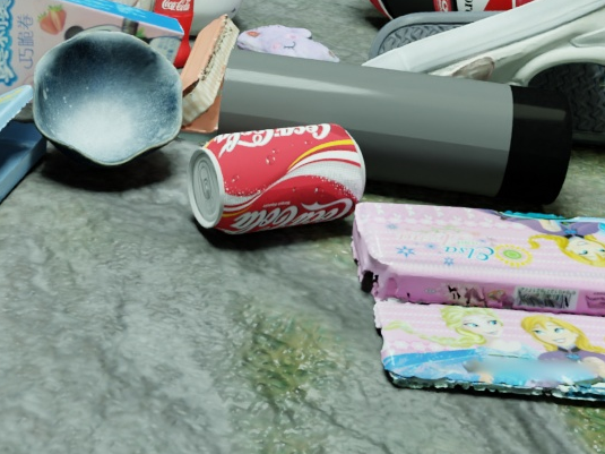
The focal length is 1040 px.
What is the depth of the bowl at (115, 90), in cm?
74.4
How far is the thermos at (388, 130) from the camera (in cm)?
75.4
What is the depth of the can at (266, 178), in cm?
67.6
